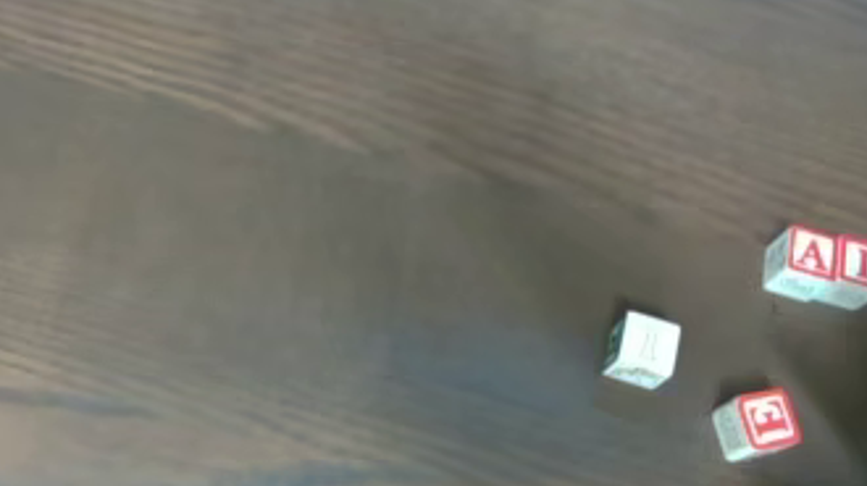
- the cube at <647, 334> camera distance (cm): 45.7
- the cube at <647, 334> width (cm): 3.5
